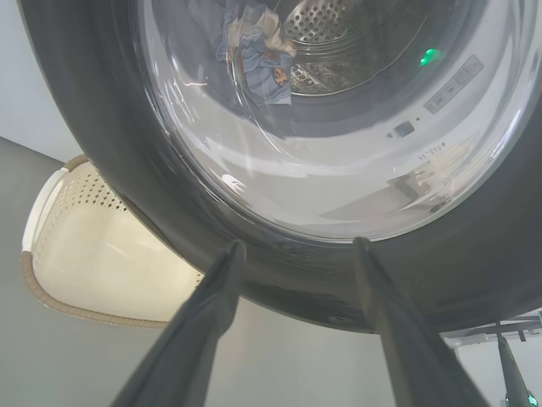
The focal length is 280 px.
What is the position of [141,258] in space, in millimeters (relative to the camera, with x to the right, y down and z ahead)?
(-228, 98, 520)

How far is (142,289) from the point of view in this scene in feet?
1.639

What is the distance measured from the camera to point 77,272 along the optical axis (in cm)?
45.0

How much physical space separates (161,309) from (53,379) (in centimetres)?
16.3

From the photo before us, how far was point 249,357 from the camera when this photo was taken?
1.823 ft

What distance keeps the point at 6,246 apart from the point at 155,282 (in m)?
0.211

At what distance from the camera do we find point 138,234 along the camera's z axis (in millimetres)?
529

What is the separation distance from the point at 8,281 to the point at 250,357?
40.6 centimetres

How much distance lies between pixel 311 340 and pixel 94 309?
0.464m

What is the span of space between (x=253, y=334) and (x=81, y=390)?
29.3cm

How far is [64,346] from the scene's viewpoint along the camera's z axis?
0.400m

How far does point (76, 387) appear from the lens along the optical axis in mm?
387

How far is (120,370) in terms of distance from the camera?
0.426 m

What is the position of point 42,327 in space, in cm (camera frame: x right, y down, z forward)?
(-30.5, 16.5, 39.5)

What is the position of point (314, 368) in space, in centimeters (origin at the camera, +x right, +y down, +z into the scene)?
(10.3, 38.9, 64.2)

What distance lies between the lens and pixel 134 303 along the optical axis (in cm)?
48.1

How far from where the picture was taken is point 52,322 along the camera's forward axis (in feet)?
1.328

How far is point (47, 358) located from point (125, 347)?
9.5cm
